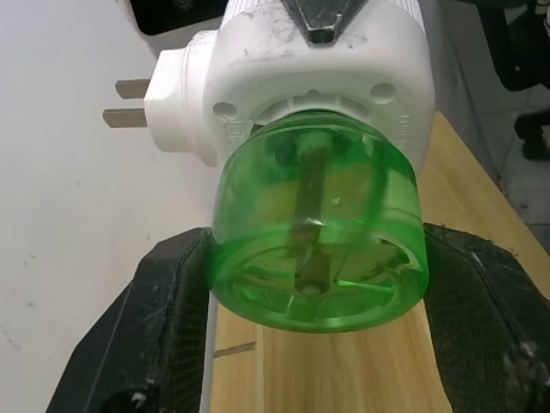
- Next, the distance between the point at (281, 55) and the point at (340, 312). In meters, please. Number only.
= 0.053
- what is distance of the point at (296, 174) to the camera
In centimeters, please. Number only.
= 8.5
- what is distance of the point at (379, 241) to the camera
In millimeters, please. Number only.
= 82
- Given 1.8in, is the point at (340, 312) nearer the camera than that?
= No
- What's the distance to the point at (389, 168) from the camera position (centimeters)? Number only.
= 8.8
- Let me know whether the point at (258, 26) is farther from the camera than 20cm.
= No
